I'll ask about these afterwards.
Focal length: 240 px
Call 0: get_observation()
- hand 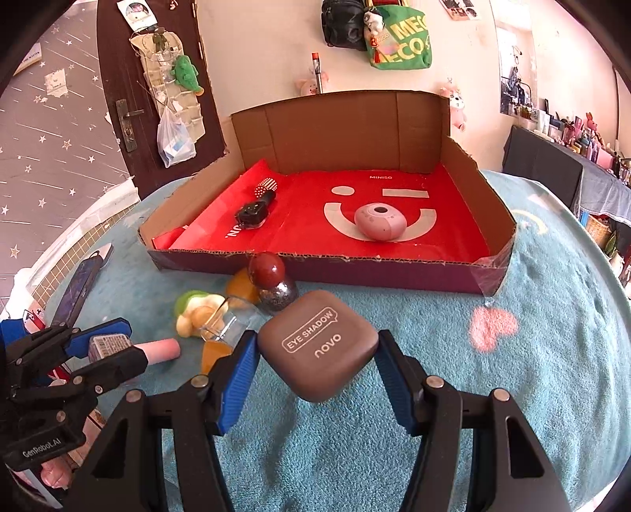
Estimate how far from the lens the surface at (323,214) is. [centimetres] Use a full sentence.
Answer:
From the viewpoint of this photo, the surface at (323,214) is 27.9 cm away.
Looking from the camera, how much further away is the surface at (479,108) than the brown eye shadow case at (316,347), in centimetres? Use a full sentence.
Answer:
The additional distance from the camera to the surface at (479,108), beyond the brown eye shadow case at (316,347), is 78.4 cm.
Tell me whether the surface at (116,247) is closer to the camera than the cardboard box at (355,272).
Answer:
No.
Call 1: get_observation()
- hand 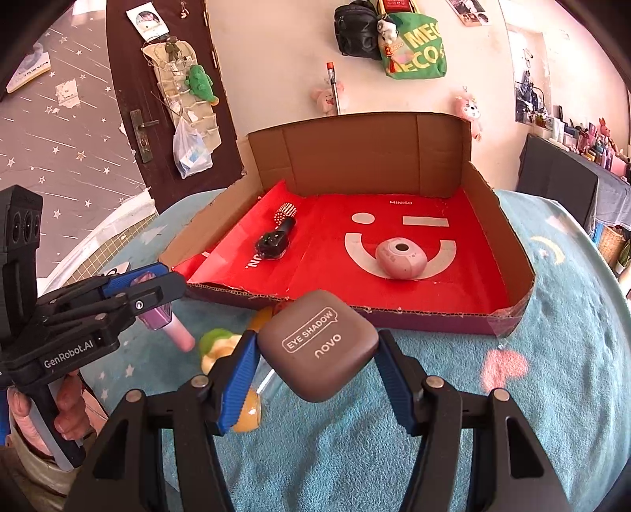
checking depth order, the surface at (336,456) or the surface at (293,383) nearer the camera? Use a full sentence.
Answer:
Between the surface at (336,456) and the surface at (293,383), the one that comes first in depth is the surface at (293,383).
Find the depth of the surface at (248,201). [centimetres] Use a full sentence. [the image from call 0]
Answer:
The surface at (248,201) has a depth from the camera of 33.5 cm.
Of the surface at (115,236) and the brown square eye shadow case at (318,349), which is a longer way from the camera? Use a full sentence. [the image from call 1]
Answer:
Comparing the surface at (115,236) with the brown square eye shadow case at (318,349), the object at greater depth is the surface at (115,236).
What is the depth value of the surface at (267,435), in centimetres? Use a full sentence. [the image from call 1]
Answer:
The depth of the surface at (267,435) is 14.1 cm.
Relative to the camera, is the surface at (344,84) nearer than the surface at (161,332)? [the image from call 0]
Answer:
No.
